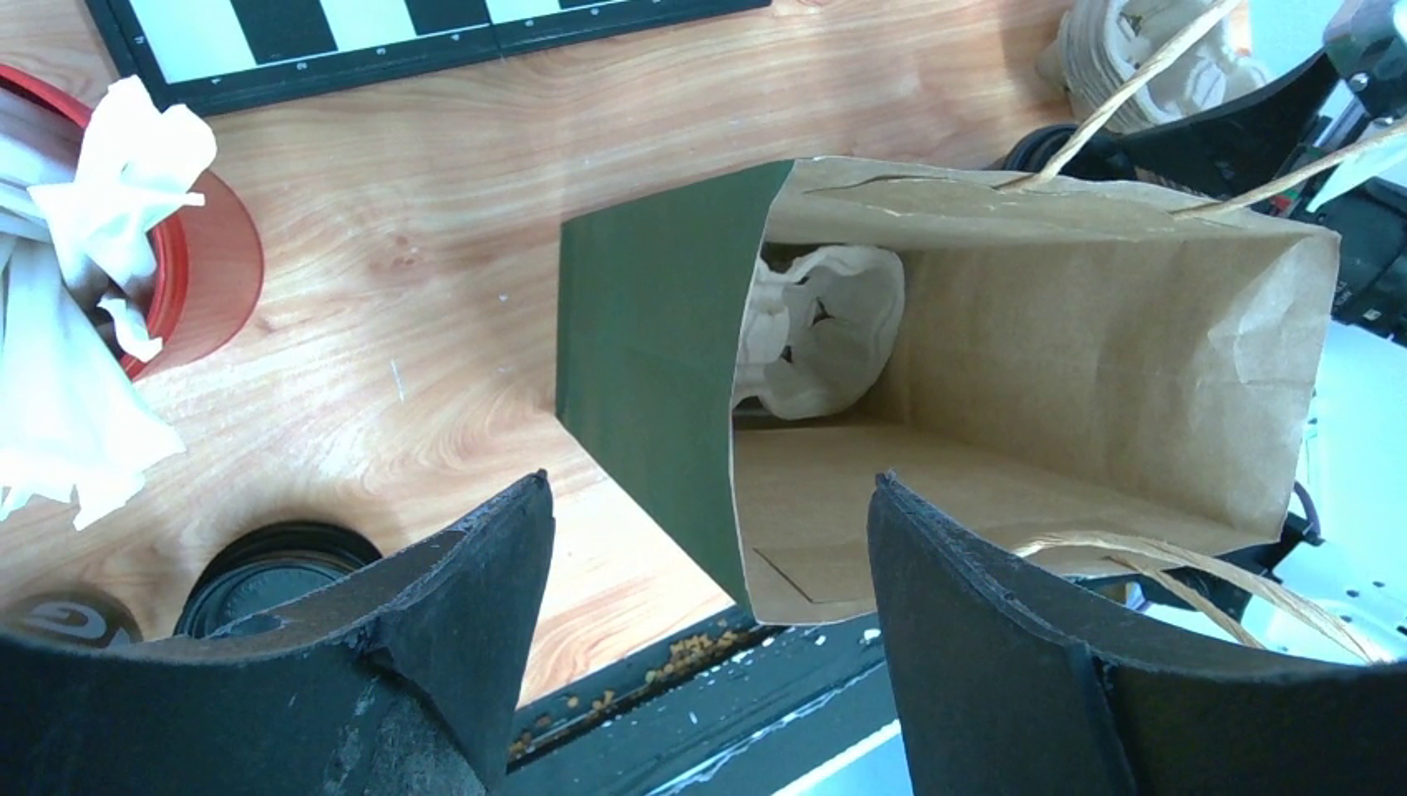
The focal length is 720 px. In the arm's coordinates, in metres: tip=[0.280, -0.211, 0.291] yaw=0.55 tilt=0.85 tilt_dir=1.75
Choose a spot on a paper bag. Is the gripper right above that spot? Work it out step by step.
Paper bag: at (1087, 402)
Where the gripper would land: (523, 379)
Gap right in the image: about 0.220 m
Gap up in the image: about 0.000 m
Image right, in the arm's axes = (cos(yaw), sin(yaw)) = (cos(0.55), sin(0.55)) = (0.853, 0.523)
Image up, in the arm's axes = (-sin(yaw), cos(yaw)) = (-0.523, 0.853)
Move = gap right * image right + gap up * image up = 0.220 * (0.853, 0.523) + 0.000 * (-0.523, 0.853) = (0.188, 0.115) m
New position = tip + move = (0.280, -0.211) + (0.188, 0.115) = (0.468, -0.096) m
Distance to move = sqrt(0.188^2 + 0.115^2) = 0.220 m
Lined up (within 0.02 m)? 0.220 >= 0.02, so no
